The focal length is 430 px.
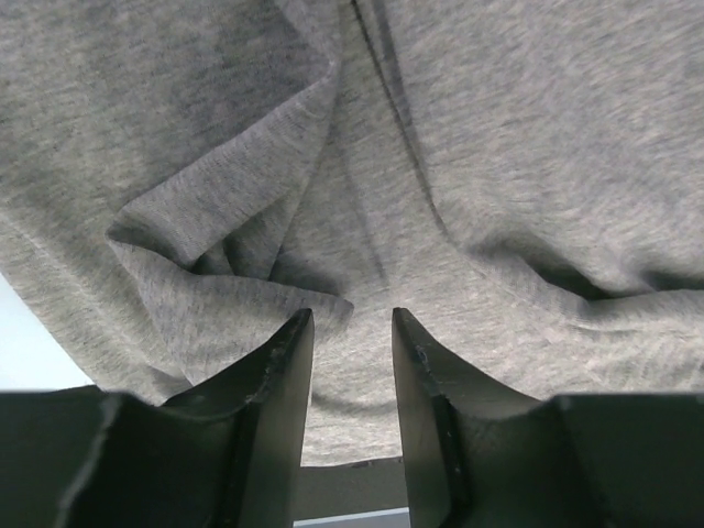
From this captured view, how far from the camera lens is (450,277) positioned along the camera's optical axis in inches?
6.08

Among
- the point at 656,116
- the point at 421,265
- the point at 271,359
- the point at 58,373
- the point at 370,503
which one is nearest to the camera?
the point at 271,359

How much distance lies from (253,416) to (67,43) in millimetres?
111

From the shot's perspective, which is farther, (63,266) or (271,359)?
(63,266)

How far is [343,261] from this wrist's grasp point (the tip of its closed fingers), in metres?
0.019

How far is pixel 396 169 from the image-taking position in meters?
0.131

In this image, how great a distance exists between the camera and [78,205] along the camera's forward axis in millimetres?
135

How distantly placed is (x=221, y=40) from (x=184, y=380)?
139 millimetres

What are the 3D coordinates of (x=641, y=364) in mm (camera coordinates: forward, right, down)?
(162, 109, 39)

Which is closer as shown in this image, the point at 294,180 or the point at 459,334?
the point at 294,180

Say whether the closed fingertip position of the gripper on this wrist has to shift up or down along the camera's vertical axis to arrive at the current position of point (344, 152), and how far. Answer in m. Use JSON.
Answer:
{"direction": "up", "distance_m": 0.051}

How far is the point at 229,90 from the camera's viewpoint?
0.389 feet

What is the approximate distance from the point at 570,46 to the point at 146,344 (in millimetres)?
173

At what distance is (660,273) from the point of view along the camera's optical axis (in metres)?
0.143

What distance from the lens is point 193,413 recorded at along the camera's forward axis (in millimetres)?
64

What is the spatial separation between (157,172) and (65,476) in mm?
115

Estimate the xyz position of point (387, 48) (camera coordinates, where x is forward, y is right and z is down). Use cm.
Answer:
(11.1, 0.8, -5.6)

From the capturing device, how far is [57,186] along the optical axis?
0.132 meters

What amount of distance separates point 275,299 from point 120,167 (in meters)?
0.062

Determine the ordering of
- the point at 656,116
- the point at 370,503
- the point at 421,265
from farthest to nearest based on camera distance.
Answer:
the point at 370,503
the point at 421,265
the point at 656,116

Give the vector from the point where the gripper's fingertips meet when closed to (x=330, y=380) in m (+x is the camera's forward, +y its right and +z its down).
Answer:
(0.041, -0.009, 0.034)

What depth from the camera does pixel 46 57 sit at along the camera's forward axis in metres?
0.114

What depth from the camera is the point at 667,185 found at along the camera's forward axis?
0.423 ft

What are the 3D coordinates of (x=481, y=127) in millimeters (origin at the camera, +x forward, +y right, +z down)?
(117, 34, -37)

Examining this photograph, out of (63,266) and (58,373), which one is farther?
(58,373)

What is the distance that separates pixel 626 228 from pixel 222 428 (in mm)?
129

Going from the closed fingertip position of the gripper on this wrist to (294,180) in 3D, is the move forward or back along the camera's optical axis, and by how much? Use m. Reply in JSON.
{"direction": "back", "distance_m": 0.027}
